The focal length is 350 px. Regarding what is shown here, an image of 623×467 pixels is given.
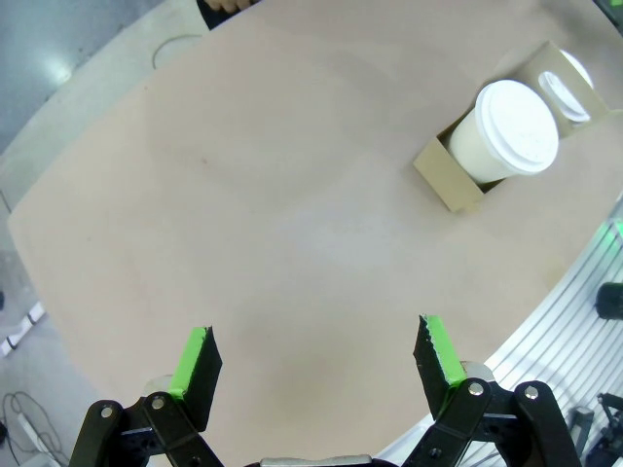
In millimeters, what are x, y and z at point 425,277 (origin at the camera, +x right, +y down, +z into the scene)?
(143, 49, 422)

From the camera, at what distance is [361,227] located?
0.428 meters

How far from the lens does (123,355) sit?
41.0cm

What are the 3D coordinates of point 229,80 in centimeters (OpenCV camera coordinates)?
(-11.3, -21.9, 44.6)

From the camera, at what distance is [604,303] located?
21.77 inches

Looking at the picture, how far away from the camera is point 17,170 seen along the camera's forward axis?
135.6 cm

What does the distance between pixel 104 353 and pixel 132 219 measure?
19.0 cm

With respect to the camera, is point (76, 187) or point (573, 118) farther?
point (76, 187)

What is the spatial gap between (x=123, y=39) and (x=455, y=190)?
5.958 ft

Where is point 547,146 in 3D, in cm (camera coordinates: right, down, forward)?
(20.4, -8.0, 25.0)

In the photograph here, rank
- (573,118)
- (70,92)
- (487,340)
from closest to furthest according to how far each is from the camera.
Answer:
1. (573,118)
2. (487,340)
3. (70,92)

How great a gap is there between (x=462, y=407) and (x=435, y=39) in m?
0.532

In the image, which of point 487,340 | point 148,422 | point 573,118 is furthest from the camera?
point 487,340

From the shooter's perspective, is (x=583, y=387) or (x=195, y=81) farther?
(x=583, y=387)

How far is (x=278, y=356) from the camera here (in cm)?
41.2

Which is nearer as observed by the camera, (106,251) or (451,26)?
(106,251)

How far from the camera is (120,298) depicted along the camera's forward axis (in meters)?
0.417

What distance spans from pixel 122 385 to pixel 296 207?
0.340 meters

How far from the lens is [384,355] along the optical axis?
412mm

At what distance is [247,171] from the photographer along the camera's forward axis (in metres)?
0.434

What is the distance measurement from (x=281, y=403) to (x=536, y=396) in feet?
1.226

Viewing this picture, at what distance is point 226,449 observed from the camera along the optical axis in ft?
1.304

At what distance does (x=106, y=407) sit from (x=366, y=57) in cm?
49.7
